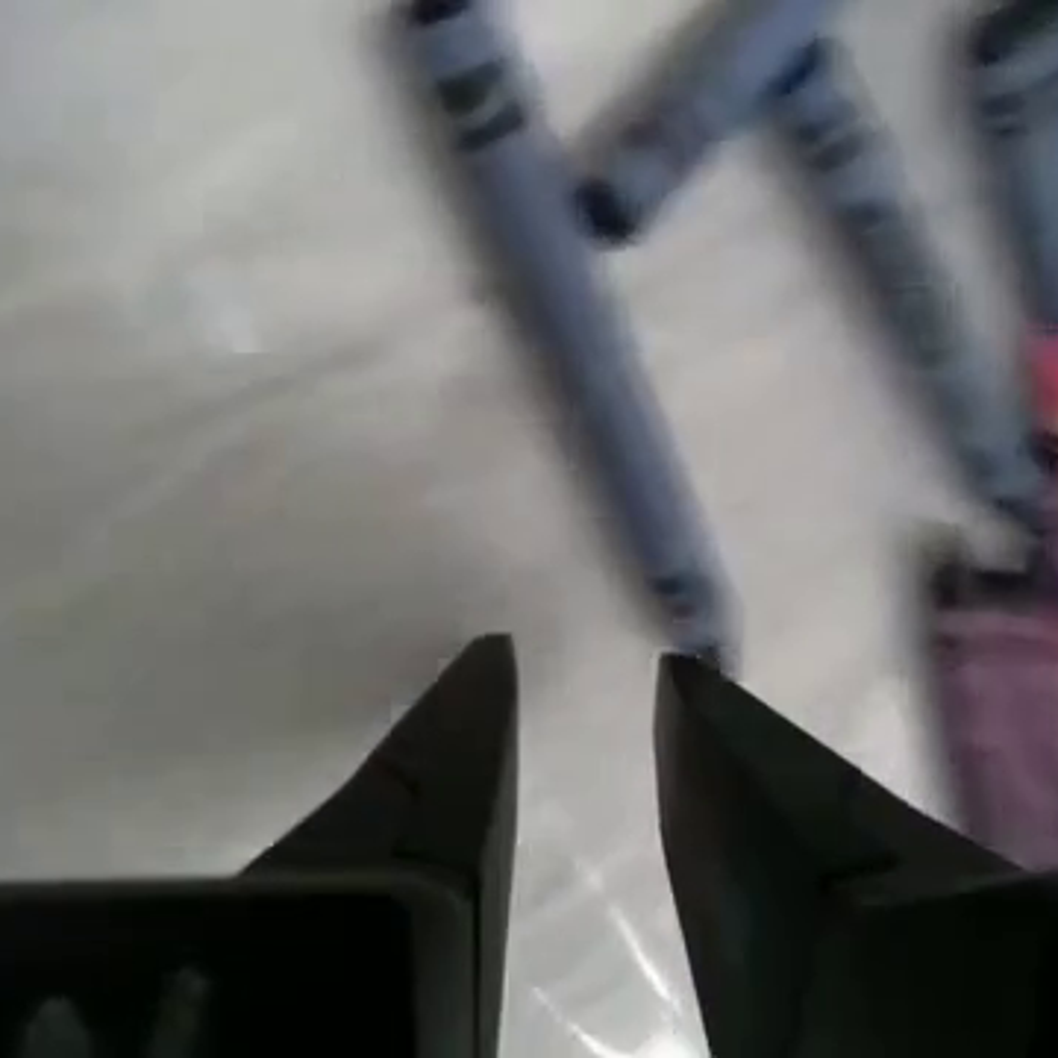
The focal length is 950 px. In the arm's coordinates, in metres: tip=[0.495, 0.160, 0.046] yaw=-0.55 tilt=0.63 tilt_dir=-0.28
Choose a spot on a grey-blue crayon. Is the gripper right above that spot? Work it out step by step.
Grey-blue crayon: pixel (468, 63)
Where the gripper would land: (584, 693)
Gap right in the image: about -0.019 m
Gap up in the image: about 0.063 m
Image right, in the arm's axes = (cos(yaw), sin(yaw)) = (cos(-0.55), sin(-0.55)) = (0.853, -0.523)
Image up, in the arm's axes = (-sin(yaw), cos(yaw)) = (0.523, 0.853)
Move = gap right * image right + gap up * image up = -0.019 * (0.853, -0.523) + 0.063 * (0.523, 0.853) = (0.017, 0.064) m
Goal = tip + move = (0.495, 0.160) + (0.017, 0.064) = (0.512, 0.224) m
Length of the move = sqrt(0.017^2 + 0.064^2) = 0.066 m
Lined up (within 0.02 m)? 0.066 >= 0.02, so no
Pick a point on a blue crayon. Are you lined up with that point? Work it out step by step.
Blue crayon: pixel (815, 113)
Where the gripper would land: (584, 693)
Gap right in the image: about 0.030 m
Gap up in the image: about 0.066 m
Image right, in the arm's axes = (cos(yaw), sin(yaw)) = (cos(-0.55), sin(-0.55)) = (0.853, -0.523)
Image up, in the arm's axes = (-sin(yaw), cos(yaw)) = (0.523, 0.853)
Move = gap right * image right + gap up * image up = 0.030 * (0.853, -0.523) + 0.066 * (0.523, 0.853) = (0.060, 0.041) m
Goal = tip + move = (0.495, 0.160) + (0.060, 0.041) = (0.555, 0.201) m
Length of the move = sqrt(0.060^2 + 0.041^2) = 0.073 m
Lined up (within 0.02 m)? 0.073 >= 0.02, so no
